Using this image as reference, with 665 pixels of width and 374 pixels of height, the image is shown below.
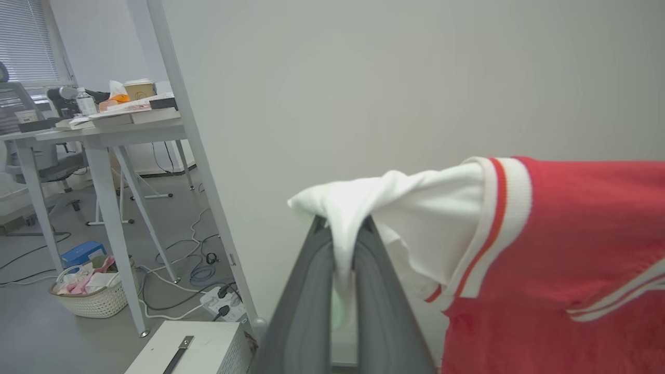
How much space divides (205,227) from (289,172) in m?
1.43

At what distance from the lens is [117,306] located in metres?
1.00

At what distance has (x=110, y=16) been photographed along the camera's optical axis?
2036mm

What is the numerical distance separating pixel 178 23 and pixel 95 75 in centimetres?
263.1

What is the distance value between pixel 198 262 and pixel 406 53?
1.39m

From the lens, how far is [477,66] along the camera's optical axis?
374 millimetres

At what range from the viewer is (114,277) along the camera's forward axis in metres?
1.00

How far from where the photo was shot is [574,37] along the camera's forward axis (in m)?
0.34

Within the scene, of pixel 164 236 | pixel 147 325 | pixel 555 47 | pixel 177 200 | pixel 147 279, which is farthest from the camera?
pixel 177 200

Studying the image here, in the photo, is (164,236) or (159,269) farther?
(164,236)

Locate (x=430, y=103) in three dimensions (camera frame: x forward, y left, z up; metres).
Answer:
(0.402, -0.156, 0.118)

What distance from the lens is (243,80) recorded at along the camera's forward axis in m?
0.43

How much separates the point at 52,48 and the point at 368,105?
120.52 inches

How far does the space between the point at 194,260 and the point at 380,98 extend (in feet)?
4.41

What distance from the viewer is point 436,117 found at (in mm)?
407

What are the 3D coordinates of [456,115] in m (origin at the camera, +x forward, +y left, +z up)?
(0.403, -0.199, 0.101)

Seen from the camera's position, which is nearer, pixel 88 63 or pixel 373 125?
pixel 373 125

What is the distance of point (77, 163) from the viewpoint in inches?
70.63

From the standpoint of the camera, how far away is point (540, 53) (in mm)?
356

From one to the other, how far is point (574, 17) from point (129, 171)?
1.41 meters

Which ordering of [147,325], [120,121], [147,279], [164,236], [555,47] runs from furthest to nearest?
1. [164,236]
2. [147,279]
3. [147,325]
4. [120,121]
5. [555,47]

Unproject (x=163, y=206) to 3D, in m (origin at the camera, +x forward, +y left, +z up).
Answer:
(2.022, 1.356, -0.234)

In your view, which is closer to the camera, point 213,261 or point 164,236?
point 213,261
